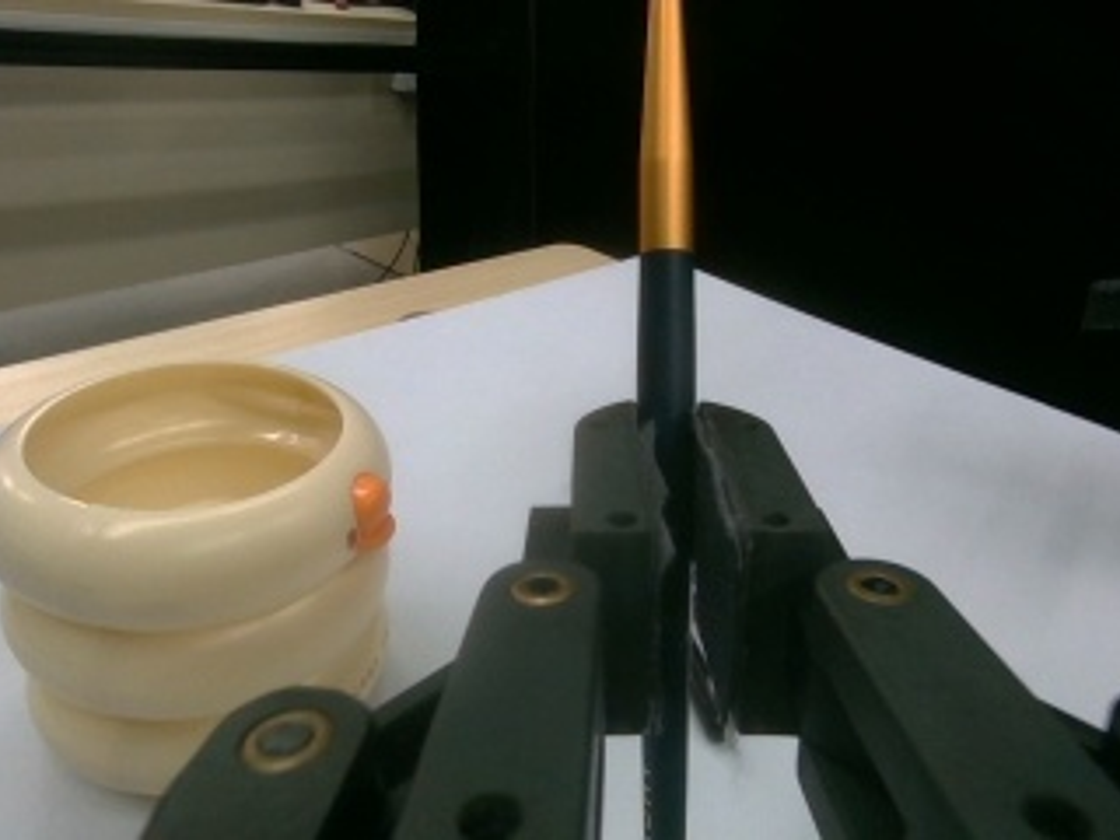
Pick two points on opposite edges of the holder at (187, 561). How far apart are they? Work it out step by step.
True size ≈ 10.0 cm
Opposite edges: (6, 628), (390, 498)
Size in the image = sqrt((390 - 6)^2 + (628 - 498)^2) = 405 px
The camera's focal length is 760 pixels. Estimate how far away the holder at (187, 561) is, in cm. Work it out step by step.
Depth = focal length * true size / size in the image = 760 * 10.0 / 405 = 18.8 cm
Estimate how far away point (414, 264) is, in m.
2.100
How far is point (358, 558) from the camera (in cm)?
21.1
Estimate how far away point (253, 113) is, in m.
1.505
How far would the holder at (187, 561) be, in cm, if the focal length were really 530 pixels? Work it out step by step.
Depth = focal length * true size / size in the image = 530 * 10.0 / 405 = 13.1 cm
